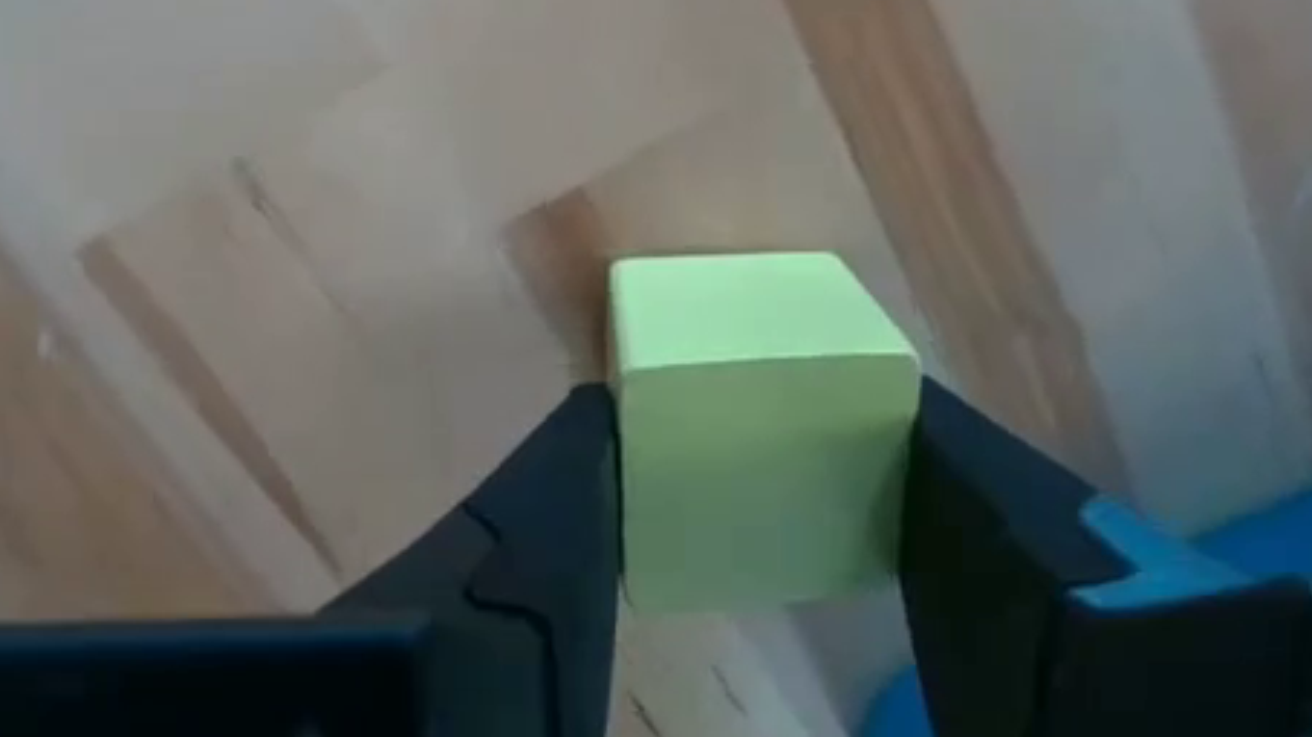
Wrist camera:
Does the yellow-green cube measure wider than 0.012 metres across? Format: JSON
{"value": true}
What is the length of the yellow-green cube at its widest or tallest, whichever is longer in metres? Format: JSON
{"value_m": 0.042}
